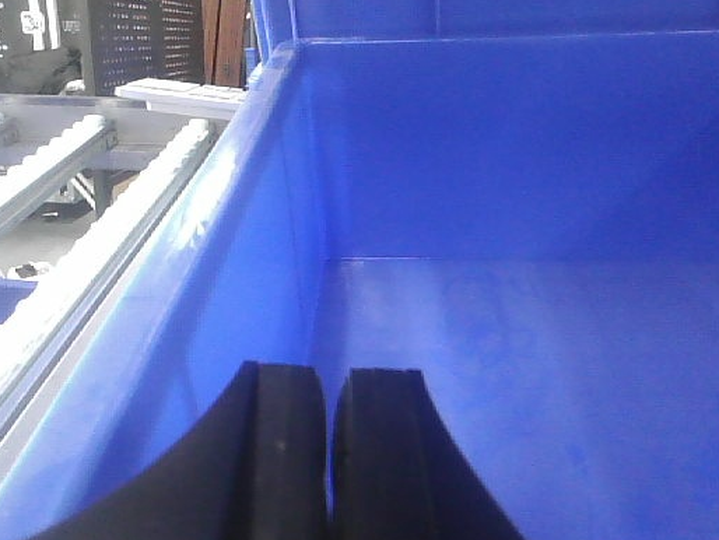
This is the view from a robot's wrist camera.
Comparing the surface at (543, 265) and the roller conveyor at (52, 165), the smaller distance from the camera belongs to the surface at (543, 265).
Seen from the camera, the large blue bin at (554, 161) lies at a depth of 19 inches.
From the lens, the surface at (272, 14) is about 20 inches away.
